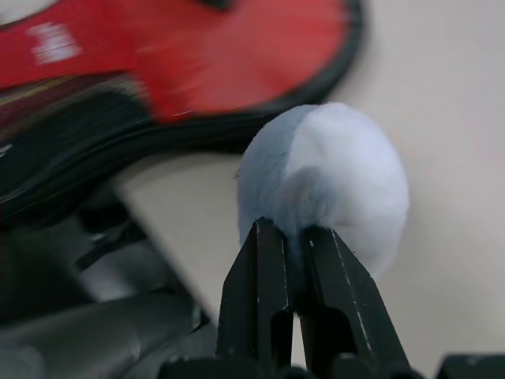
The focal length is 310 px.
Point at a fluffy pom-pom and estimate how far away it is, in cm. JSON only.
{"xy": [332, 182], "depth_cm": 8.9}
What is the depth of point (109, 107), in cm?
18.3
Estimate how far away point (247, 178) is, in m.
0.10
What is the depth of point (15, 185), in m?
0.17
